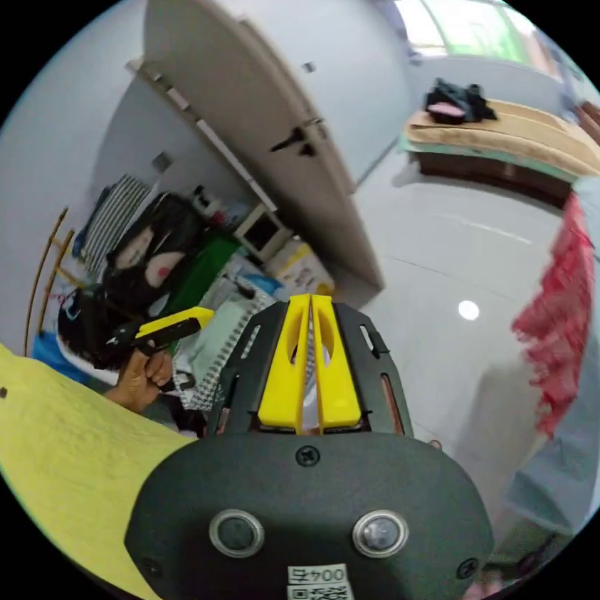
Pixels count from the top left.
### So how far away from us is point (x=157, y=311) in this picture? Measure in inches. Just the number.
31.1

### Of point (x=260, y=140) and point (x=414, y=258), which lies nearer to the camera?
point (x=260, y=140)

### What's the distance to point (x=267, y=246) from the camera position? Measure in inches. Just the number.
47.0

